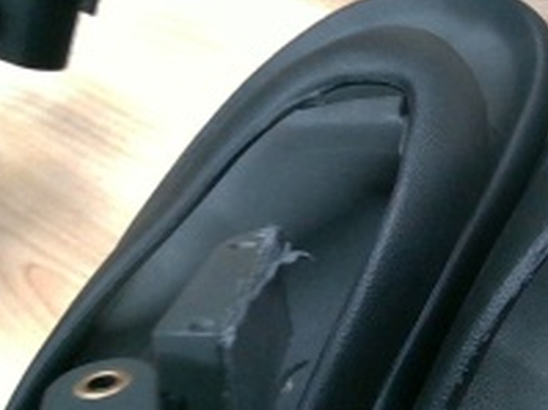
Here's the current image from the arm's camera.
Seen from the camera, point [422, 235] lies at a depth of 13 centimeters.
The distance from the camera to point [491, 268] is 14 centimeters.
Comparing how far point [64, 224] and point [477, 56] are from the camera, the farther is point [64, 224].
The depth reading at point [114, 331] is 18 centimeters.
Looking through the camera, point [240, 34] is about 28 centimeters away.
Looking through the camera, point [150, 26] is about 31 centimeters away.
